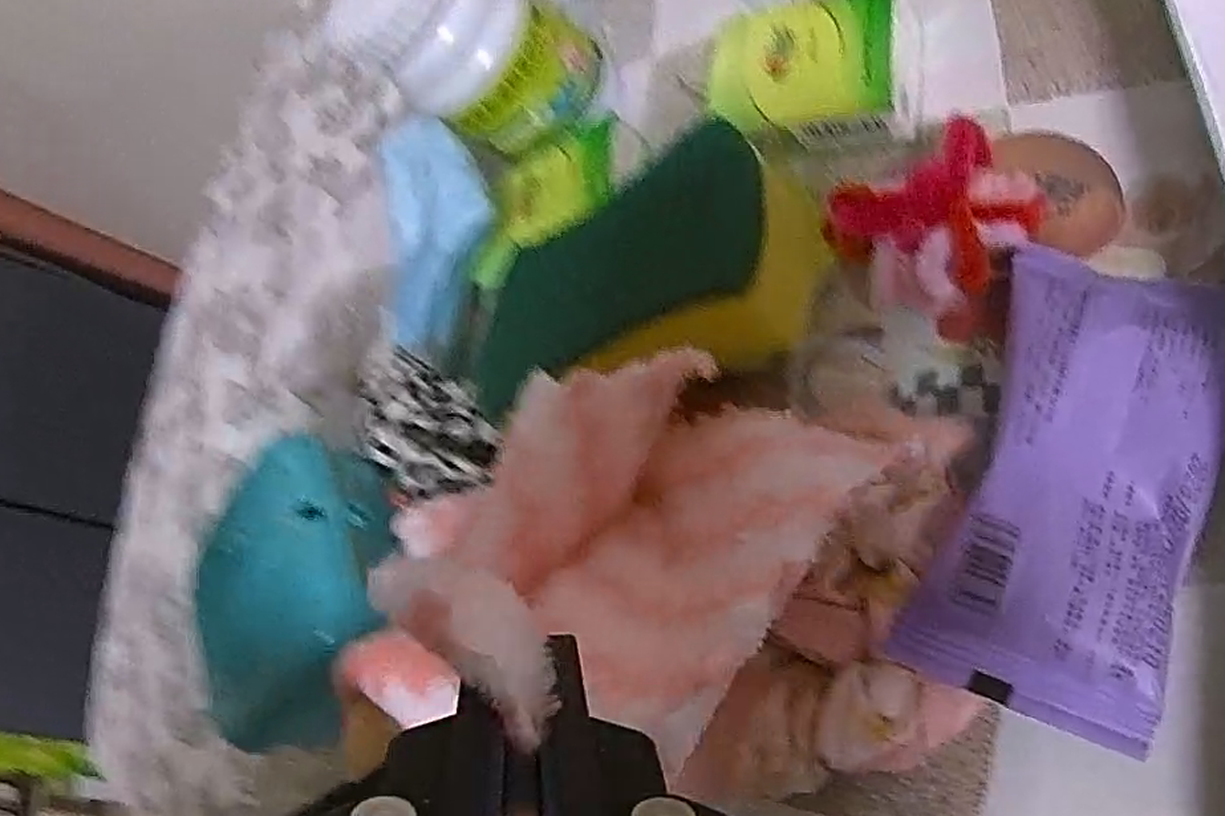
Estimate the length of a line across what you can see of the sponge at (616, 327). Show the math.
Physical size ≈ 10.3 cm
Edge pixels: (492, 417), (805, 192)
Size in the image = √((805 − 492)² + (417 − 192)²) = 385 px
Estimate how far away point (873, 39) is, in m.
0.185
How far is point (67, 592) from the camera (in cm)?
129.2
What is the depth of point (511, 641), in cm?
10.7
